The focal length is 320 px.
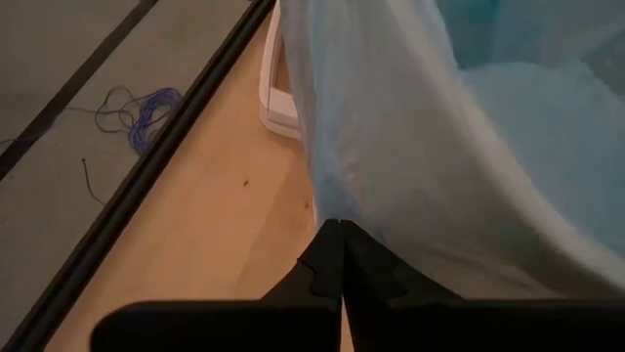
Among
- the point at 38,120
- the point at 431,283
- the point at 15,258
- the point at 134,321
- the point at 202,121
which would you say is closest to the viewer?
the point at 134,321

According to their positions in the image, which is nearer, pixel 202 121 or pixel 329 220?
pixel 329 220

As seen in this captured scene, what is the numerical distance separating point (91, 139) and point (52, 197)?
9.92 inches

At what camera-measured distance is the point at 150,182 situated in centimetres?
33.1

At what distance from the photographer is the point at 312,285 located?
6.3 centimetres

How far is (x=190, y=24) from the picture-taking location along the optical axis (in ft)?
4.929

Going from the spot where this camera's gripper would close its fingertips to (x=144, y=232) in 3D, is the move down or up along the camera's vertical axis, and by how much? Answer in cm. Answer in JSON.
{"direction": "down", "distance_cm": 3.4}

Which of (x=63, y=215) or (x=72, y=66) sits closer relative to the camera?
(x=63, y=215)

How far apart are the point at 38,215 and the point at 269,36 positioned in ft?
3.922

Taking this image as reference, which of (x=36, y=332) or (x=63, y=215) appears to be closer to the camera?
(x=36, y=332)

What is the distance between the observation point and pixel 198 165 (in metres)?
0.345

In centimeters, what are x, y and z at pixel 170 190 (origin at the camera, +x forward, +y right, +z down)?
(33.3, -15.2, 1.2)

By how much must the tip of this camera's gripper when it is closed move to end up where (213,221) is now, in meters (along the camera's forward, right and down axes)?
(0.214, -0.114, 0.024)

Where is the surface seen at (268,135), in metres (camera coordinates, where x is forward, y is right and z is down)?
(0.366, -0.054, -0.050)

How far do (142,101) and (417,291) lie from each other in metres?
1.494

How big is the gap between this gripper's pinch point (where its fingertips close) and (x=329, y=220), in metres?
0.009

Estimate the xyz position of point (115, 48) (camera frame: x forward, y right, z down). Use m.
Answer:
(1.414, -0.898, -0.589)

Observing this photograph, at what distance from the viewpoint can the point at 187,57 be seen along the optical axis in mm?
1421

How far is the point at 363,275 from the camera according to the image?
7.2cm

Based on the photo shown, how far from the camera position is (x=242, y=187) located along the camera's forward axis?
13.36 inches

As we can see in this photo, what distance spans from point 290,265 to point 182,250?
10.8cm

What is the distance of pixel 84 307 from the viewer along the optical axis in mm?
285

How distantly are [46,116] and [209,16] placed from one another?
832 mm

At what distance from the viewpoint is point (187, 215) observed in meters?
0.324

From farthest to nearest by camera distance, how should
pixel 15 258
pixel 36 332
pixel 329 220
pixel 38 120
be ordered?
pixel 38 120
pixel 15 258
pixel 36 332
pixel 329 220

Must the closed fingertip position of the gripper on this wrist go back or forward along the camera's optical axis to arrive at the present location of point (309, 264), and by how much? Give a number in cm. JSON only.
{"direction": "back", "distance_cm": 3.7}

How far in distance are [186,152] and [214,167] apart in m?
0.038
